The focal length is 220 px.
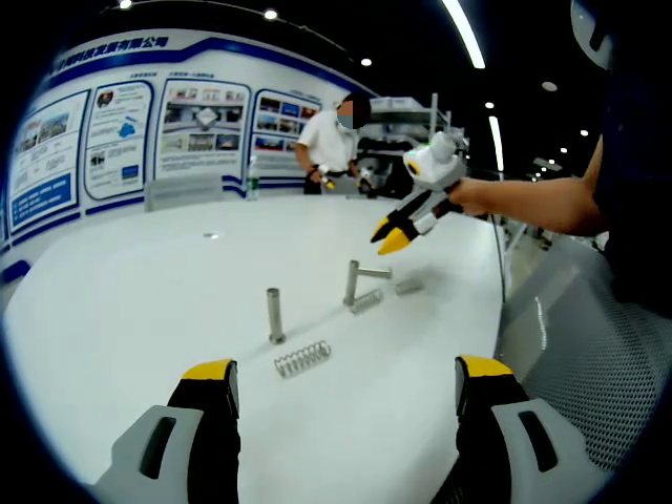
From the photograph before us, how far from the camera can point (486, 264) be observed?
1.639ft

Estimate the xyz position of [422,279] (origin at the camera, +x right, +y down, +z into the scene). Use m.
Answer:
(0.142, 0.039, 0.375)

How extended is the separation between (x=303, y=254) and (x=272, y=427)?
33.6 centimetres

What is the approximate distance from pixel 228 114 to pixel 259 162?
671mm

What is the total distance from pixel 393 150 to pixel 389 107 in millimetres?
602

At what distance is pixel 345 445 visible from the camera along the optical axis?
0.368 feet

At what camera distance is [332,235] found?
57.0 cm

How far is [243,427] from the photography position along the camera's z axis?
11.2 cm

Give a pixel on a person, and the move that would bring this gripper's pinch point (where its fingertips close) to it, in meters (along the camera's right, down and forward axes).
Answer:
(331, 147), offset (-0.084, -0.856, 1.356)

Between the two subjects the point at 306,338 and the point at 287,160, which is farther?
the point at 287,160

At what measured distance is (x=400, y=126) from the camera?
2.826 meters

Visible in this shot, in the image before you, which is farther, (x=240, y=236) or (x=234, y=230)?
(x=234, y=230)

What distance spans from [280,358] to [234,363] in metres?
0.081

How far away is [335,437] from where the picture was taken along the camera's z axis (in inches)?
4.65

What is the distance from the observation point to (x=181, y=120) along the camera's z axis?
134.6 cm

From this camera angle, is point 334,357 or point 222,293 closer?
point 334,357

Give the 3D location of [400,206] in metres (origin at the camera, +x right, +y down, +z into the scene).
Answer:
(0.097, -0.086, 0.356)

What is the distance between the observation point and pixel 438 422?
12.9 cm
